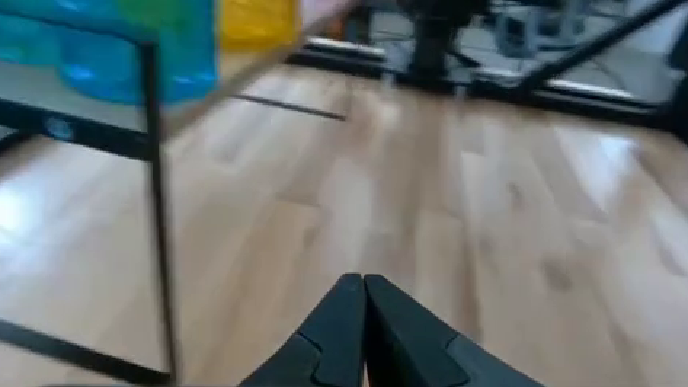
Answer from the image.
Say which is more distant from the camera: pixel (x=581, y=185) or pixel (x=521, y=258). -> pixel (x=581, y=185)
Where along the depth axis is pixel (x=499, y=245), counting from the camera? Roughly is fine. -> approx. 39 cm
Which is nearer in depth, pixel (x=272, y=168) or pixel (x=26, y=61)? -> pixel (x=26, y=61)
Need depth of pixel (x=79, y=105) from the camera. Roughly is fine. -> approx. 17 cm
